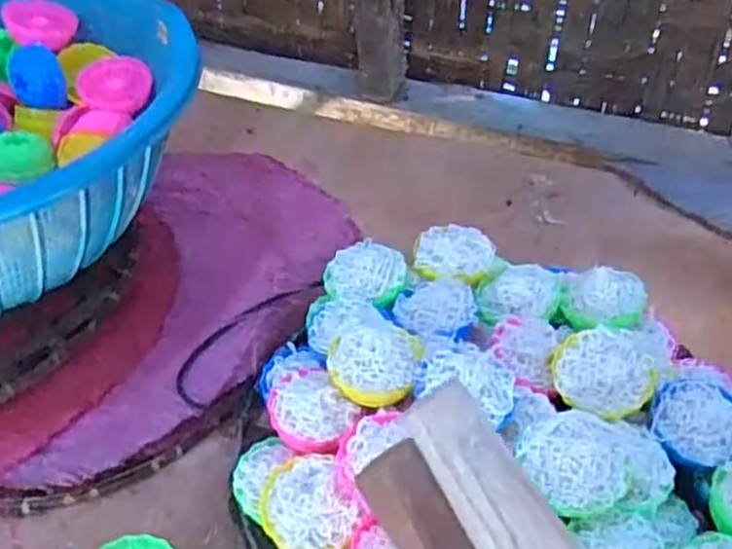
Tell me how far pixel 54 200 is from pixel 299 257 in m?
0.224

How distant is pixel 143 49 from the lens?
2.109 feet

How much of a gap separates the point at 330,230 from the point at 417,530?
0.439m

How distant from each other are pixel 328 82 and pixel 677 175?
472 millimetres

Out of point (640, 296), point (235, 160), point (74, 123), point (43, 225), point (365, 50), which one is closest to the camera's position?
point (43, 225)

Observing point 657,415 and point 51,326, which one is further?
point 51,326

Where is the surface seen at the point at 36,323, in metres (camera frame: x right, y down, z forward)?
(-0.249, 0.037, 0.564)

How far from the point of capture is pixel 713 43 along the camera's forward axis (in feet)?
2.617

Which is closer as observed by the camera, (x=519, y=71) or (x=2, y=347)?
(x=2, y=347)

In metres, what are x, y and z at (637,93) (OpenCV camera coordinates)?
(0.314, -0.209, 0.866)

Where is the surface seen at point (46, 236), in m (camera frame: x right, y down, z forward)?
(-0.200, -0.024, 0.467)

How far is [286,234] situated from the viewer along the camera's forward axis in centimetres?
65.9

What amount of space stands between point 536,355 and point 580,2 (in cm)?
50.5

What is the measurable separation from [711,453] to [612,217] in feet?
0.967

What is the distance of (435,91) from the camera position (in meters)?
0.902

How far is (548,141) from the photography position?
0.848 m

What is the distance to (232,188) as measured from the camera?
713mm

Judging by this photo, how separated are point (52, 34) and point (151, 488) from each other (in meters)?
0.417

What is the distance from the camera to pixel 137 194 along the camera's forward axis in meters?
0.538

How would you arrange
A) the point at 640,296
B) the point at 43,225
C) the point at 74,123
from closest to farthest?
1. the point at 43,225
2. the point at 640,296
3. the point at 74,123

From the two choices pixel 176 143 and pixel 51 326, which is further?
pixel 176 143

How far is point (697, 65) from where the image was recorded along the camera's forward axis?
0.819 metres

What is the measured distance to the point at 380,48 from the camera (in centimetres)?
85.1
